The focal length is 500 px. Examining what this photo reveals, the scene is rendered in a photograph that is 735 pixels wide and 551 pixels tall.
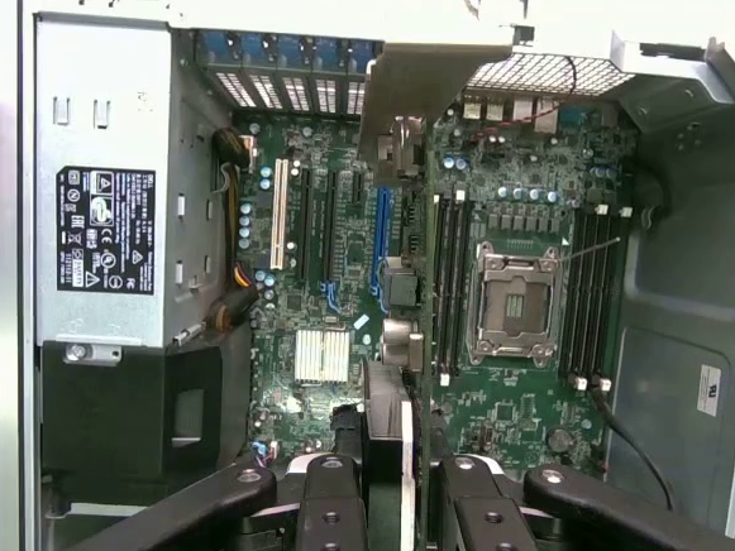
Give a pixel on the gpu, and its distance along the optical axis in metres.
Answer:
(387,418), 0.125 metres

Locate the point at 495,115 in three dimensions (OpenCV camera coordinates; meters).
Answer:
(0.099, -0.124, 0.388)

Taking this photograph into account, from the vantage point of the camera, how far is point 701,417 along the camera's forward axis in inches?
12.56

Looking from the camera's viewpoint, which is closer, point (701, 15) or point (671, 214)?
point (671, 214)

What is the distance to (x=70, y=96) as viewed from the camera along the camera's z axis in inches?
9.74

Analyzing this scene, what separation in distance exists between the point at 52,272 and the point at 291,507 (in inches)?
8.65

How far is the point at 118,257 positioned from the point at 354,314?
19.9cm

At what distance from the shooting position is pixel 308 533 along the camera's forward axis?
0.08 meters

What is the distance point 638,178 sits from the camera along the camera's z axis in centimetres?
40.8

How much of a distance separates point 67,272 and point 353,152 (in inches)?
8.91

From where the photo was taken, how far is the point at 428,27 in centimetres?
8.7

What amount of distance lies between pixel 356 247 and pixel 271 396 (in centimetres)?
14.2

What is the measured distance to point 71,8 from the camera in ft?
0.80

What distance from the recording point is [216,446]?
29.7 cm

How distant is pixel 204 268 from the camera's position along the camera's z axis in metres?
0.34

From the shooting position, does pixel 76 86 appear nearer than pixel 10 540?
Yes

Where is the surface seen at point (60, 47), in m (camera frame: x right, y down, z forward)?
(-0.154, -0.115, 0.246)

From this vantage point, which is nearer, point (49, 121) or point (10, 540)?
point (49, 121)
